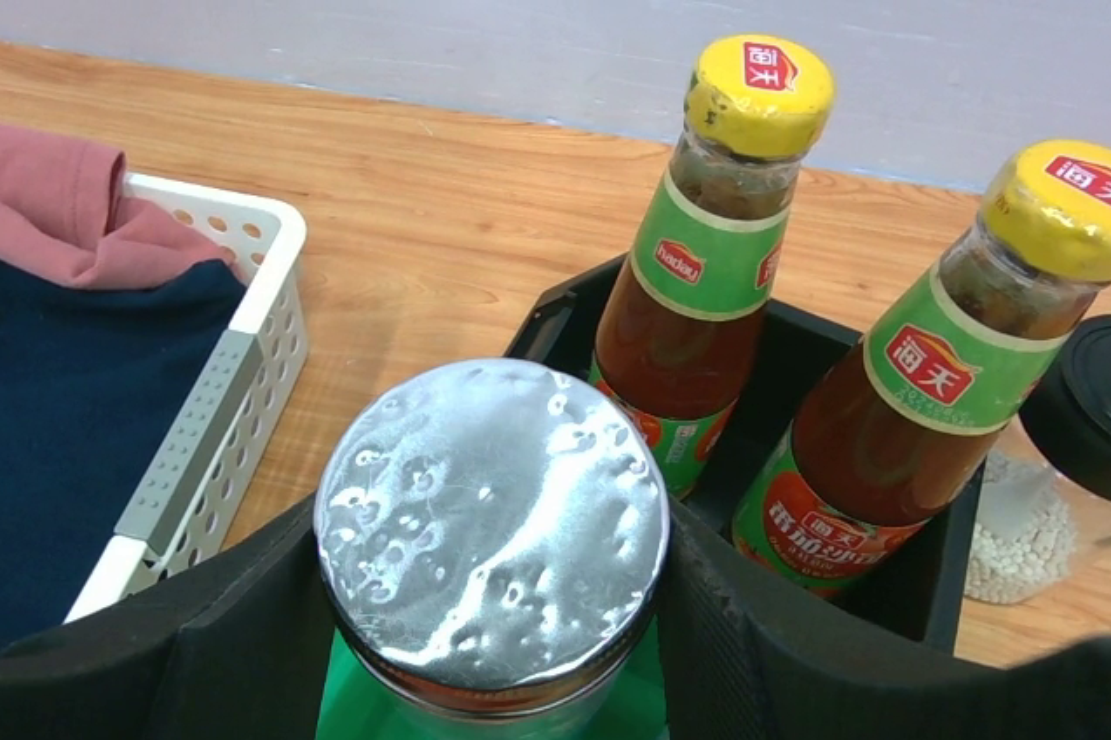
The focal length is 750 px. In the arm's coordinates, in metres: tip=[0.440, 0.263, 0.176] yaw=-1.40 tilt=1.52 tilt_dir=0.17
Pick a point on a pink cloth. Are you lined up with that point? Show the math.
Pink cloth: at (9, 187)
Spot straight below the gripper: (493, 512)
Offset right in the image ≈ -0.194 m
Offset up in the image ≈ 0.171 m
Image right, in the arm's axes = (cos(yaw), sin(yaw)) = (cos(-1.40), sin(-1.40)) = (0.170, -0.985)
Image up, in the arm's axes = (-sin(yaw), cos(yaw)) = (0.985, 0.170)
Move = offset right × image right + offset up × image up = -0.194 × (0.170, -0.985) + 0.171 × (0.985, 0.170) = (0.135, 0.220) m
Goal = tip + move = (0.440, 0.263) + (0.135, 0.220) = (0.575, 0.483) m
Length of the move = √(0.135² + 0.220²) = 0.258 m
Lined up (within 0.02 m)? 0.258 ≥ 0.02, so no
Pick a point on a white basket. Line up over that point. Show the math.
White basket: at (189, 493)
Spot straight below the gripper: (493, 512)
Offset right in the image ≈ -0.097 m
Offset up in the image ≈ 0.048 m
Image right, in the arm's axes = (cos(yaw), sin(yaw)) = (cos(-1.40), sin(-1.40)) = (0.170, -0.985)
Image up, in the arm's axes = (-sin(yaw), cos(yaw)) = (0.985, 0.170)
Move = offset right × image right + offset up × image up = -0.097 × (0.170, -0.985) + 0.048 × (0.985, 0.170) = (0.031, 0.104) m
Goal = tip + move = (0.440, 0.263) + (0.031, 0.104) = (0.471, 0.367) m
Length of the move = √(0.031² + 0.104²) = 0.109 m
Lined up to begin with (within 0.02 m)? 0.109 ≥ 0.02, so no
